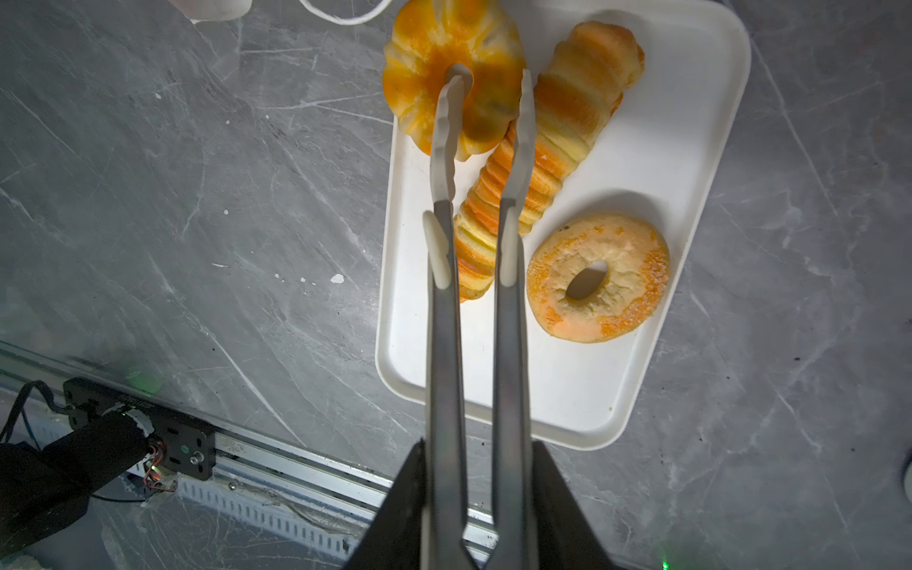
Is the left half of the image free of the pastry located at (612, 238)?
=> yes
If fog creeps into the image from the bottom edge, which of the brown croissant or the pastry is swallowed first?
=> the pastry
